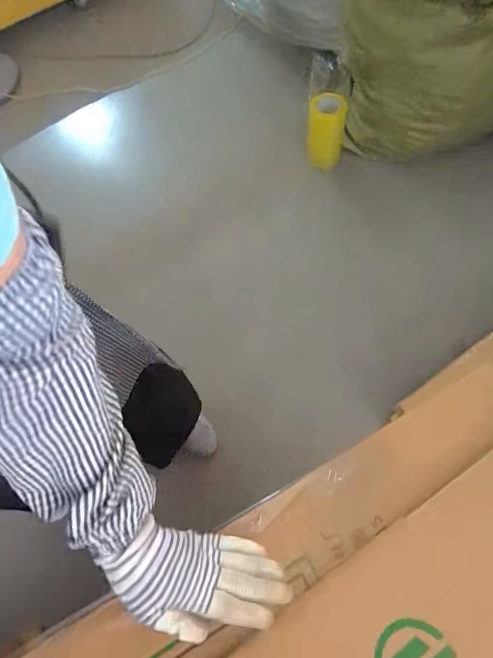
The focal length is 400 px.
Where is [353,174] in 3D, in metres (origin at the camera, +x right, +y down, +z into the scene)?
(0.456, -0.655, 1.623)

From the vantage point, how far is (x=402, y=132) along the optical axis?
1.402 meters

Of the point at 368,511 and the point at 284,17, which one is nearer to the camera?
the point at 368,511

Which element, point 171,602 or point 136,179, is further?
point 136,179

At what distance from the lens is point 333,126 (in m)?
1.471

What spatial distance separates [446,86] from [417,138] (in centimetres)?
19.1

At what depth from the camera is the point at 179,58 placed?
205.6 cm

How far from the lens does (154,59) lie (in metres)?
2.093

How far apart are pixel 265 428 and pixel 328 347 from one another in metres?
0.369

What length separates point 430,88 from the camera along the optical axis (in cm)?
125.2

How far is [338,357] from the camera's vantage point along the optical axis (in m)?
1.438

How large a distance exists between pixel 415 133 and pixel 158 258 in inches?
40.76

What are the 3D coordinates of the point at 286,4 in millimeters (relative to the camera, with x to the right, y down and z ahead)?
(184, -1472, 1715)

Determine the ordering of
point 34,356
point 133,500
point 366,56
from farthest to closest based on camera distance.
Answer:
1. point 366,56
2. point 133,500
3. point 34,356

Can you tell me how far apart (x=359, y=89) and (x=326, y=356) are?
3.180ft

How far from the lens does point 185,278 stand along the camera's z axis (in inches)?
54.18

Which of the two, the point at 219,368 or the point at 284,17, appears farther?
the point at 284,17

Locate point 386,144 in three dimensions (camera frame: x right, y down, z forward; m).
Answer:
(0.542, -0.710, 1.466)

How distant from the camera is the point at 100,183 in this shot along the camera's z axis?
215.0 cm

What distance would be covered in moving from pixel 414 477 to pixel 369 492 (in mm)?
57

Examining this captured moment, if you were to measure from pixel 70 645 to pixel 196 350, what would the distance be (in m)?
0.998

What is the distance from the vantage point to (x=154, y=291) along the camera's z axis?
1382 mm

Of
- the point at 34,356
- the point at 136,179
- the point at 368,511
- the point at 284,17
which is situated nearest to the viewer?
the point at 34,356
